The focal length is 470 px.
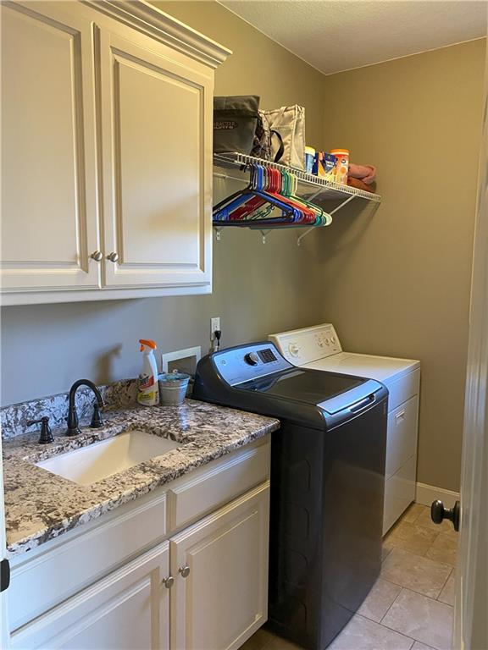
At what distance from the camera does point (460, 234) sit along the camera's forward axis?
2.69m

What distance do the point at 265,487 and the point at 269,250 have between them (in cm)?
139

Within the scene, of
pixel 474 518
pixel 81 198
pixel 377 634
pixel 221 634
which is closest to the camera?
pixel 474 518

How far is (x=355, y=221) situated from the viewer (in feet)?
9.96

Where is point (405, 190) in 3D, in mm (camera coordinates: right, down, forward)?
(971, -808, 2844)

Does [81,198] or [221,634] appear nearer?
[81,198]

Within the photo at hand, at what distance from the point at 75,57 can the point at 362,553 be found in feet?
6.86

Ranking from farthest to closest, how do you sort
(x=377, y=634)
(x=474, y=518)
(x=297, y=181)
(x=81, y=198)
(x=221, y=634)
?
(x=297, y=181)
(x=377, y=634)
(x=221, y=634)
(x=81, y=198)
(x=474, y=518)

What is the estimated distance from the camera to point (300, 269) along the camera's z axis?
9.78ft

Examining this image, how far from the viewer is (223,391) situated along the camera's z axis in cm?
196

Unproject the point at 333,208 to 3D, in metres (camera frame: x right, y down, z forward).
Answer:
(0.58, -0.75, 3.05)

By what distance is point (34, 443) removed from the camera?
148 cm

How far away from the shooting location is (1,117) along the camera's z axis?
3.67ft

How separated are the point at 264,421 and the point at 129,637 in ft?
2.59

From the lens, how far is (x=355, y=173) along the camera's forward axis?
110 inches

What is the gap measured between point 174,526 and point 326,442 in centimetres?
61

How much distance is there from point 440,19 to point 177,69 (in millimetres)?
1562

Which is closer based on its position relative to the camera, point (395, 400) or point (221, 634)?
point (221, 634)

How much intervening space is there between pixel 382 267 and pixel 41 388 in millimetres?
2147

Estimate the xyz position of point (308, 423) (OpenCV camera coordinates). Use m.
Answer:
(0.24, 0.36, 1.71)

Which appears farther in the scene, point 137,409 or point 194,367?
point 194,367

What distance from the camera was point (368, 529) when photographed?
2.05m

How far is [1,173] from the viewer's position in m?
1.13
